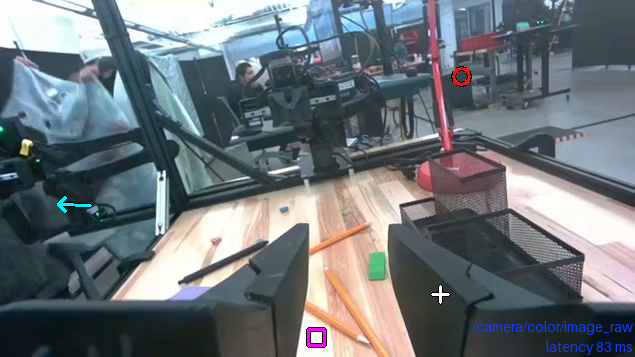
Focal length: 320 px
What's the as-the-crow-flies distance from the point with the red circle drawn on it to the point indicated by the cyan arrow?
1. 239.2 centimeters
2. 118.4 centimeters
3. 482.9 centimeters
3
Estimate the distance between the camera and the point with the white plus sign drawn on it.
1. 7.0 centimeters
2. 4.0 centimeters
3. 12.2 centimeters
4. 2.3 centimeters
1
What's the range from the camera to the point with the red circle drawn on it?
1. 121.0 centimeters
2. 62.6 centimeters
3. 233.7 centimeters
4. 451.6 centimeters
4
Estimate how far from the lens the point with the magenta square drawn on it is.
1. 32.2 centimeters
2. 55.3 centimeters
1
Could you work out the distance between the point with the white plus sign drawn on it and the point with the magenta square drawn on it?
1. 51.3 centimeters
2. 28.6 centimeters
2
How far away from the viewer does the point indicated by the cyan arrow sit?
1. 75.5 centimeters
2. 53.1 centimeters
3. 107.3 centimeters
1
